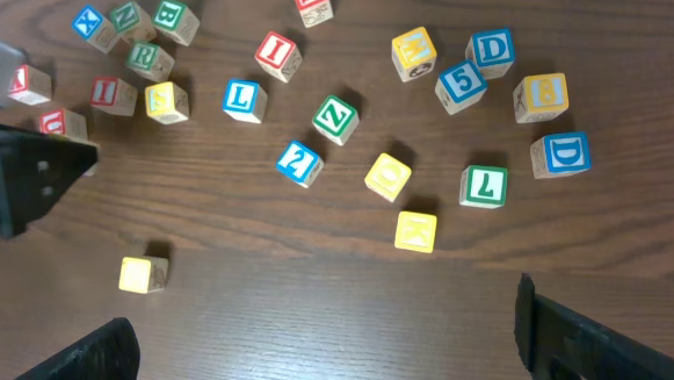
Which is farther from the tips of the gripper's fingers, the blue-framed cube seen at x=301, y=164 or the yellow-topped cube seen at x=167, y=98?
The yellow-topped cube.
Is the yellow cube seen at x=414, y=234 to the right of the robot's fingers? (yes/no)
Yes.
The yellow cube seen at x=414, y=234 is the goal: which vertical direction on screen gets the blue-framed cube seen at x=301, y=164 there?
Down.
